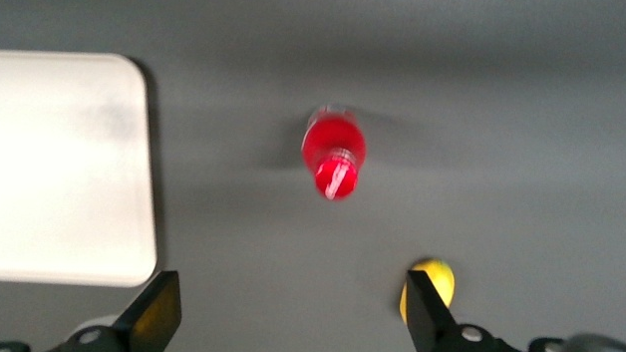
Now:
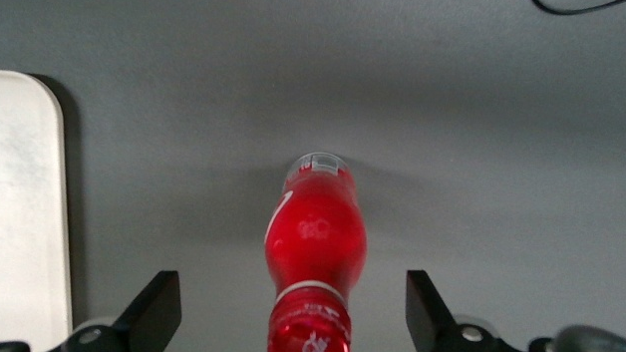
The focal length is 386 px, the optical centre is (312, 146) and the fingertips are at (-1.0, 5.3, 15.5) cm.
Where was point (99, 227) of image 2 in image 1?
[173, 168]
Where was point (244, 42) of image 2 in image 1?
[273, 27]
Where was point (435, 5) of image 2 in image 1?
out of view
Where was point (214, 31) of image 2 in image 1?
[251, 20]
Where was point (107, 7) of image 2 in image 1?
[173, 5]
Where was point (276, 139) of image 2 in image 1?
[300, 95]
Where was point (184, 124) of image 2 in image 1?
[232, 88]
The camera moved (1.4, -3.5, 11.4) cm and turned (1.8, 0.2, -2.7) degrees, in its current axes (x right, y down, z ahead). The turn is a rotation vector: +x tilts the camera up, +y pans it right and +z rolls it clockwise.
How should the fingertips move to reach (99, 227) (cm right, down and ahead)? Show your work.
In image 1: (173, 168)
Lens distortion: small
With the camera's turn undone = (173, 168) rotated by (-1.8, -0.2, 2.7) degrees = (170, 174)
Shift in x = 170 − 99 = 71 px
Pixels from centre = 170 − 312 = -142 px
Depth = (focal length × move right − pixels from centre × move ahead) / shift = (386 × 1.4 − (-142) × 11.4) / 71 = (540.4 − (-1618.8)) / 71 = 2159.2 / 71 = 30.4 cm
Right of the camera ≈ -17.0 cm
Down from the camera ≈ 6.5 cm
Offset = (right, down, depth) − fingertips = (-17.0, 6.5, 30.4) − (-1.0, 5.3, 15.5) = (-16.0, 1.2, 14.9) cm
Is that point where the fingertips would close? no
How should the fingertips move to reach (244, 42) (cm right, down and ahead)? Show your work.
In image 1: (273, 27)
Lens distortion: small
With the camera's turn undone = (273, 27) rotated by (-1.8, -0.2, 2.7) degrees = (277, 38)
Shift in x = 277 − 244 = 33 px
Pixels from centre = 277 − 312 = -35 px
Depth = (focal length × move right − pixels from centre × move ahead) / shift = (386 × 1.4 − (-35) × 11.4) / 33 = (540.4 − (-399)) / 33 = 939.4 / 33 = 28.5 cm
Right of the camera = (x − centre x) × depth / focal length = (244 − 312) × 28.5 / 386 = -5.0 cm
Down from the camera = (y − centre y) × depth / focal length = (42 − 146) × 28.5 / 386 = -7.7 cm
Offset = (right, down, depth) − fingertips = (-5.0, -7.7, 28.5) − (-1.0, 5.3, 15.5) = (-4.0, -13.0, 13.0) cm
Is that point where the fingertips would close? no
